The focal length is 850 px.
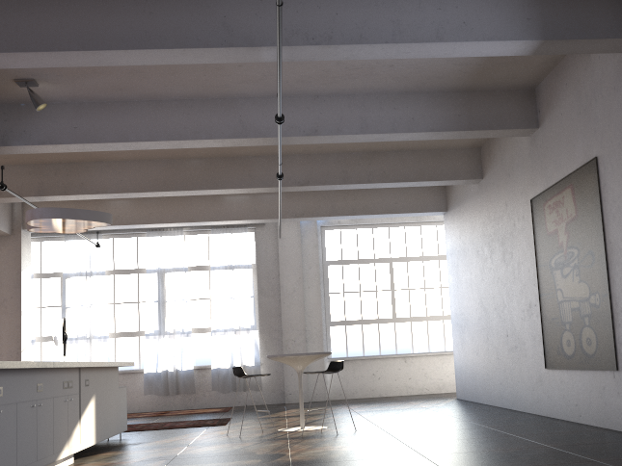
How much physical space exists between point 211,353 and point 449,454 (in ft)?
37.0

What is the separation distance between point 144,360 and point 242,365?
6.81ft

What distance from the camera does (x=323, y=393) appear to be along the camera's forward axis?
18.0 meters

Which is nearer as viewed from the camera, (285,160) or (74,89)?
(74,89)

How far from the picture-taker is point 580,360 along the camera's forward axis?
9.09 meters

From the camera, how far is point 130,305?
1825 centimetres

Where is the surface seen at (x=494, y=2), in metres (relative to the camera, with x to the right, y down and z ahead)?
(1.58, -2.00, 7.32)

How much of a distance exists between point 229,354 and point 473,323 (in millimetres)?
5880

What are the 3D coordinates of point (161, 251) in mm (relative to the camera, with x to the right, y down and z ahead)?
(-3167, 400, 18349)

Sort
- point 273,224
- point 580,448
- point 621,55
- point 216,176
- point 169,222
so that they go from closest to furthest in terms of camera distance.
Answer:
point 580,448
point 621,55
point 216,176
point 169,222
point 273,224

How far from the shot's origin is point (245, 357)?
1798 centimetres

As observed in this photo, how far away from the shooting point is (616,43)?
7.44 m

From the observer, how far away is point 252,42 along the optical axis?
7.18 m

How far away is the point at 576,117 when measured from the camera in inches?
351

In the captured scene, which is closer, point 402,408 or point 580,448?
point 580,448

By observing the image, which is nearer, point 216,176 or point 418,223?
point 216,176

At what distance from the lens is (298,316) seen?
59.4 ft

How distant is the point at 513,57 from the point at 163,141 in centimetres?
408

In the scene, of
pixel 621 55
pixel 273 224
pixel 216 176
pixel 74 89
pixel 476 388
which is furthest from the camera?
pixel 273 224

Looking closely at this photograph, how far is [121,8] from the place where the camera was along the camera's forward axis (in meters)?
7.19

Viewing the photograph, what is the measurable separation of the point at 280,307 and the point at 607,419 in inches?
413

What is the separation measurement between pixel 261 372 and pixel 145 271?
3.28 meters

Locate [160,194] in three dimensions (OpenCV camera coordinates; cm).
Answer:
(-227, -58, 1308)
